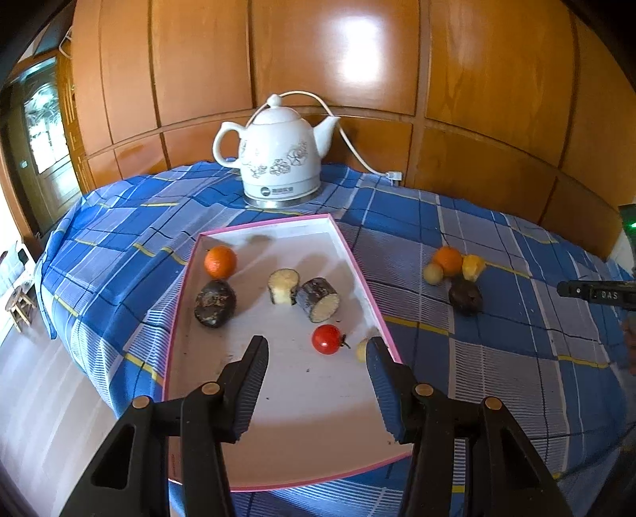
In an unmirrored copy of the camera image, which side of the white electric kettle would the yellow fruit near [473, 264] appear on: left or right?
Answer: right
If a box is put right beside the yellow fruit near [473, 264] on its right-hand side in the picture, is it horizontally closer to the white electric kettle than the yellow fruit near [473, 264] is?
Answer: no
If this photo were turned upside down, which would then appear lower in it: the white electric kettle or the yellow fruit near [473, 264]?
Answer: the white electric kettle
